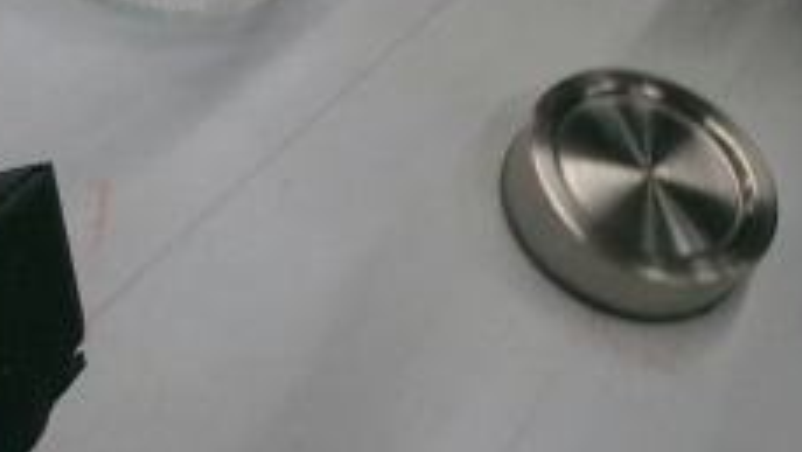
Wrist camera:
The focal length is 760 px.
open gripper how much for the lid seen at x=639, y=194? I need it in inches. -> 2.7 in.
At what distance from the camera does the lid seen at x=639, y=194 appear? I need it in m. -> 0.196 m.
